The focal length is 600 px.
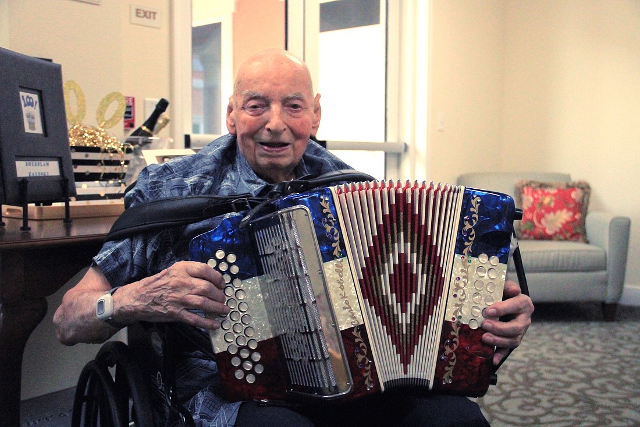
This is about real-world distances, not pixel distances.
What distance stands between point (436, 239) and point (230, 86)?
2.12 m

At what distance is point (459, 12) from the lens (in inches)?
162

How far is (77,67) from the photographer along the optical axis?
205 centimetres

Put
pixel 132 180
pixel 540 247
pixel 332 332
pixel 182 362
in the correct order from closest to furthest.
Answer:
pixel 332 332, pixel 182 362, pixel 132 180, pixel 540 247

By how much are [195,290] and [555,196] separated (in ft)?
10.6

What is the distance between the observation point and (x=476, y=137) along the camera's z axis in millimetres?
4355

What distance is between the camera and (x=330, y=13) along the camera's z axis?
353cm

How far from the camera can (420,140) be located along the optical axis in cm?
391

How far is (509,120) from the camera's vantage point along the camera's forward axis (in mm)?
4559

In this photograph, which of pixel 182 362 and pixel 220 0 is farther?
pixel 220 0

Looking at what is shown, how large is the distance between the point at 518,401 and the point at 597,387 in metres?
0.37

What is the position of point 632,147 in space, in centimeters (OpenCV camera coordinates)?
(202, -43, 388)

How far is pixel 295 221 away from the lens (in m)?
0.98

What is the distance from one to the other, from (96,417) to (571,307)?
3306mm

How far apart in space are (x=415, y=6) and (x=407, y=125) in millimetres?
760

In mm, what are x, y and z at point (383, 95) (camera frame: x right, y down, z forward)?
(415, -776, 3951)

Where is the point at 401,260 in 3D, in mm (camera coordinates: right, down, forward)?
(139, 79, 1026)

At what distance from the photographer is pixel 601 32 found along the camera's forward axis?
4016 millimetres

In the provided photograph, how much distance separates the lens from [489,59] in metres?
4.39

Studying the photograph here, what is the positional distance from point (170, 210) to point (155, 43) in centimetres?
154

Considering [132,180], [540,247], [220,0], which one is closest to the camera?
[132,180]

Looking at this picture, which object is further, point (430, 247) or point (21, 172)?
point (21, 172)

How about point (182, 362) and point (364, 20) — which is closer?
point (182, 362)
